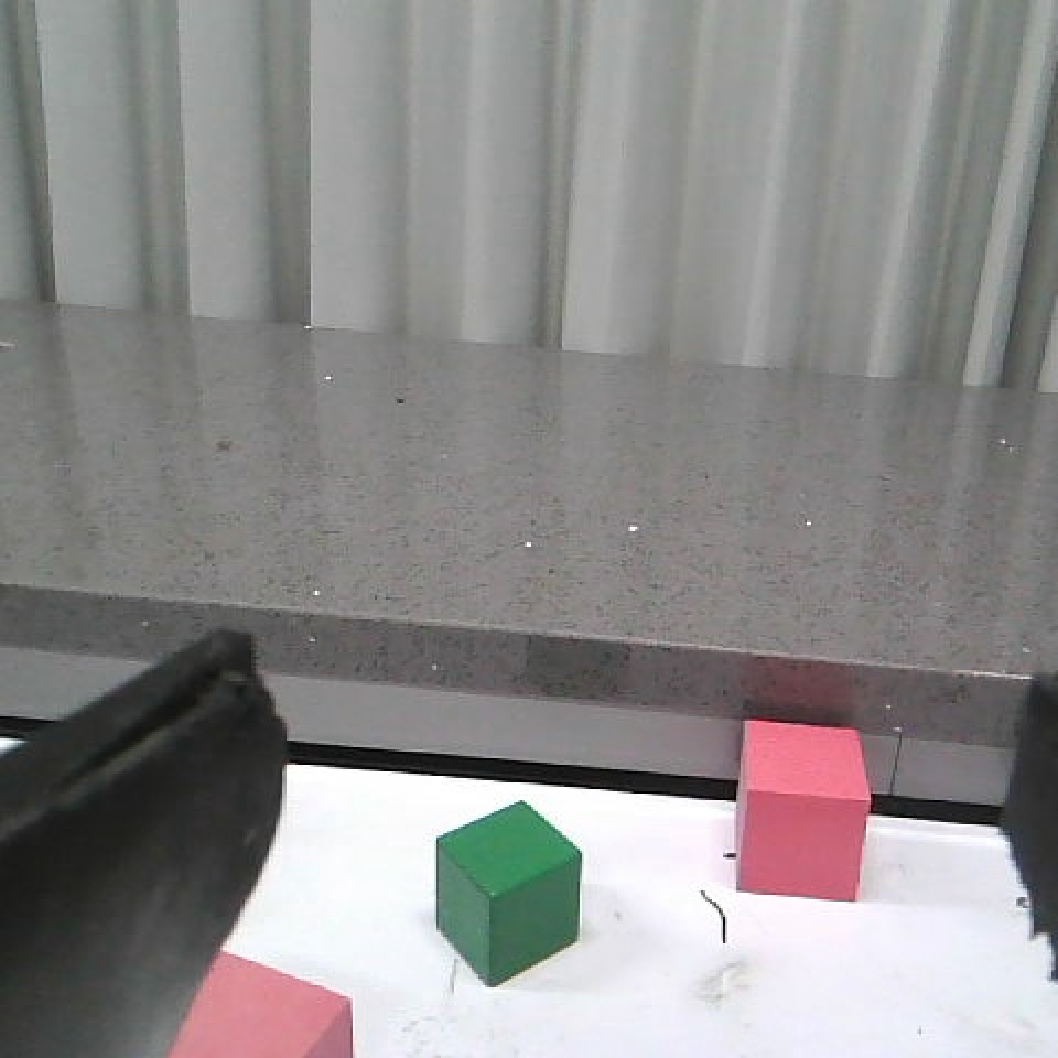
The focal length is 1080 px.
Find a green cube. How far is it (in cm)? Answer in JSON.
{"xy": [505, 887], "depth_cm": 46.2}
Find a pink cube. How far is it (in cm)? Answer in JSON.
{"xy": [803, 807], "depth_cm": 51.8}
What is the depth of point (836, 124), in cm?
110.9
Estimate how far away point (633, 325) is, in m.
1.169
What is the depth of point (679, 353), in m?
1.207
